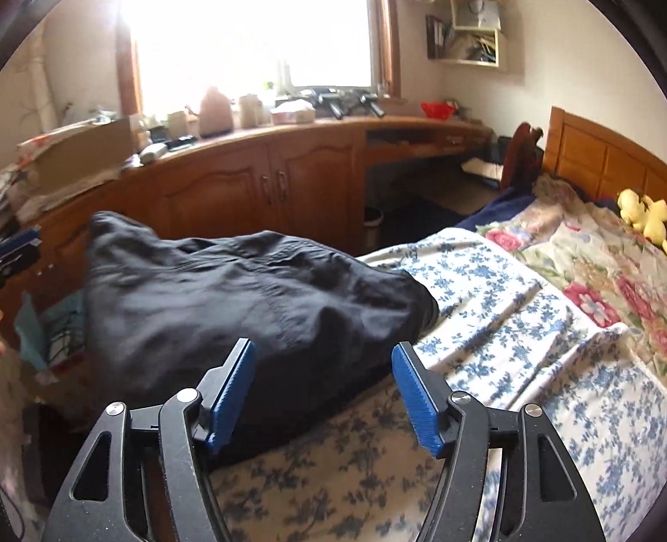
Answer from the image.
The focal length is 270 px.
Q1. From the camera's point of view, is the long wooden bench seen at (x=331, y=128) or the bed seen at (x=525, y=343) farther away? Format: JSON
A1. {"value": "long wooden bench"}

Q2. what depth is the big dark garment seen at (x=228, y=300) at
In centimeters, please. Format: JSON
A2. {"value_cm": 22.1}

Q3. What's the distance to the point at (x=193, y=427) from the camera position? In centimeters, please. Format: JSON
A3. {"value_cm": 6.0}

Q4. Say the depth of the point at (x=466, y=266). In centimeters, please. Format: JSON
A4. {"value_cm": 52.1}

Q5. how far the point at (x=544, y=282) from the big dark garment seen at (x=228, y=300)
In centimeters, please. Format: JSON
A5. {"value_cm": 63.6}

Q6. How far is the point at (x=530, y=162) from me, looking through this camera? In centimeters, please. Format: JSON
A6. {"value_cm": 99.2}

